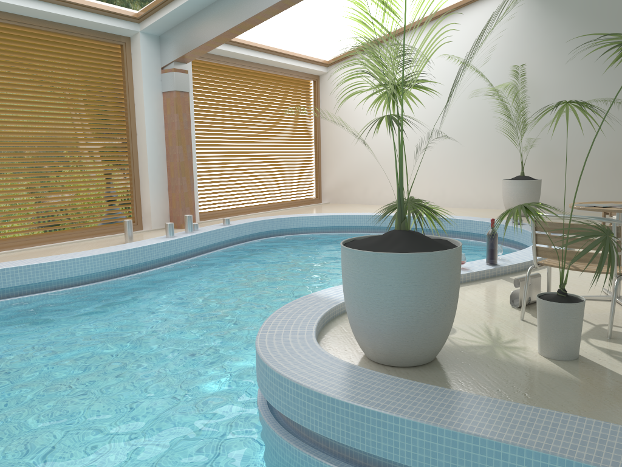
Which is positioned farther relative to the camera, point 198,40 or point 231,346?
point 198,40

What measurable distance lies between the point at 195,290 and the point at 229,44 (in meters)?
5.78

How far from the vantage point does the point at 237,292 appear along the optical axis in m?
5.62

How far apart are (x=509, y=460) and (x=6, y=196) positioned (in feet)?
23.5

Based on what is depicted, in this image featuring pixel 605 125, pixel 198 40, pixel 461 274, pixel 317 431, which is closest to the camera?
pixel 317 431

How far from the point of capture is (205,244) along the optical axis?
7830mm

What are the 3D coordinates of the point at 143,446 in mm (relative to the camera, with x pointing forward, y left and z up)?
(2629, 820, -1039)

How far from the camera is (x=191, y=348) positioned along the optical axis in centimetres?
398

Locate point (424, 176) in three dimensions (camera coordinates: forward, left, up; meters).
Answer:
(11.56, -2.44, 1.23)

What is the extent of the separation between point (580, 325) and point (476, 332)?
0.66m

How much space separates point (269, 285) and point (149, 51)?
4.68 m

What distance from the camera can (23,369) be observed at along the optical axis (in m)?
3.64

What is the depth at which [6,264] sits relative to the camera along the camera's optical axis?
562 cm

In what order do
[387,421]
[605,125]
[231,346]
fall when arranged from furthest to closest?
[605,125] > [231,346] > [387,421]

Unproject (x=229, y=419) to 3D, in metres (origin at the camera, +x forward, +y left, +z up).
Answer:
(2.88, 0.43, -1.00)

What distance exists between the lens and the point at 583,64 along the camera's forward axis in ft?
31.6

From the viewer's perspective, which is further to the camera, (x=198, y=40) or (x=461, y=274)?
(x=198, y=40)

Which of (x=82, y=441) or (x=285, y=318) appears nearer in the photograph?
(x=82, y=441)

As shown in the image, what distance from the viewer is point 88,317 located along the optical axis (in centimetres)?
483

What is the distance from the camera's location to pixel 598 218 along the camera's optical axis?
10.6 feet

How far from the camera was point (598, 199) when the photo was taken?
9771mm

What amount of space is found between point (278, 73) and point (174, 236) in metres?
5.48

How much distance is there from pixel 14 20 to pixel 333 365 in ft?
21.8
